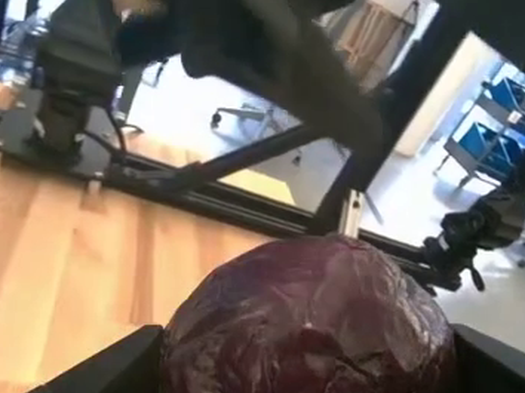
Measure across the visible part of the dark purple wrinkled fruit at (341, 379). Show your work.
True size ≈ 5.7 cm
Opposite edges: (162, 386), (455, 375)
Size in the image = √((455 - 162)² + (386 - 375)²) = 293 px
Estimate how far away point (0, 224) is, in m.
0.452
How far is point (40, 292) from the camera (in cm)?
41.2
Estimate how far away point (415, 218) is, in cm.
347.6
